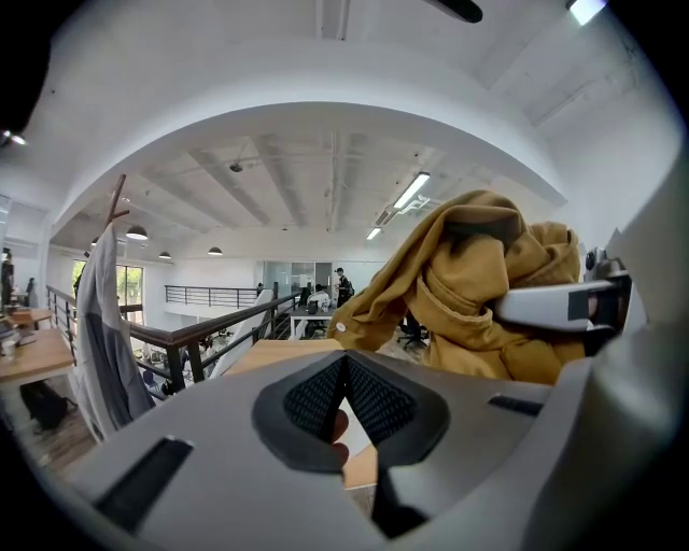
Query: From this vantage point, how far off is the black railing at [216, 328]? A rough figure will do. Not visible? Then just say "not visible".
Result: ~0.9m
